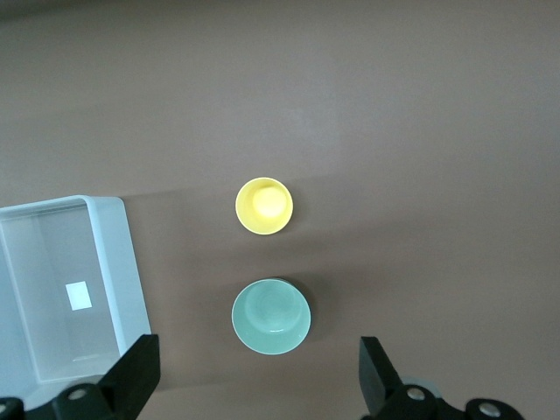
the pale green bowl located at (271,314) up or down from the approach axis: Down.
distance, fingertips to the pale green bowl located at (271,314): 405 mm.
